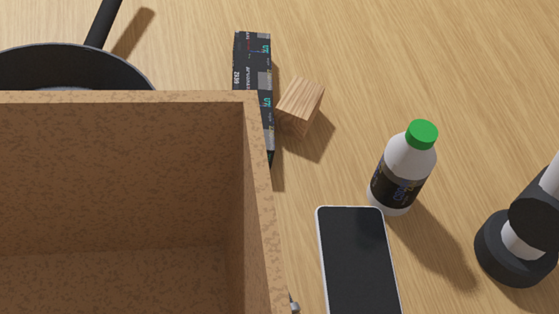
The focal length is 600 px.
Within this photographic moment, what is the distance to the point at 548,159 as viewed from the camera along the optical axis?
748mm

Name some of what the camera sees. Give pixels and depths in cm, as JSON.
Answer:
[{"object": "block", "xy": [298, 108], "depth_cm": 68.4}, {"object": "bottle", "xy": [404, 168], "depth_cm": 59.7}]

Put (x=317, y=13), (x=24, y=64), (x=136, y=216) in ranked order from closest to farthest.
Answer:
(x=136, y=216)
(x=24, y=64)
(x=317, y=13)

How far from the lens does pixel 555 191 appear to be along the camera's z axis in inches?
21.06

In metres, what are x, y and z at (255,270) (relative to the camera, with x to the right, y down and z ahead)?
(-0.016, 0.076, 0.400)

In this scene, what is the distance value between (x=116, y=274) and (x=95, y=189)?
11.2 cm

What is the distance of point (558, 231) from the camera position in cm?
54.3

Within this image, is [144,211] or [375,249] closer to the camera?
[144,211]

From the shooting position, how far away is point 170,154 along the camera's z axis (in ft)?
1.559

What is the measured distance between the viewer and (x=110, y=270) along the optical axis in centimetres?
57.3

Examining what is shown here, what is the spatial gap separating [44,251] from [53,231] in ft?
0.124

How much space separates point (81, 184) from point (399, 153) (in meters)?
0.303

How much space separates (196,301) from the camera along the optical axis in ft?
1.861

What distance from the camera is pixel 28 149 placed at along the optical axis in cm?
44.6

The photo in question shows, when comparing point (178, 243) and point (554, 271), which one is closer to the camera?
point (178, 243)

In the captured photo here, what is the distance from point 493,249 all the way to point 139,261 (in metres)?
0.358

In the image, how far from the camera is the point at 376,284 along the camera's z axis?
0.599 metres

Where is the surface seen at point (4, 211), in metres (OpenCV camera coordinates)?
(-0.233, 0.046, 0.506)
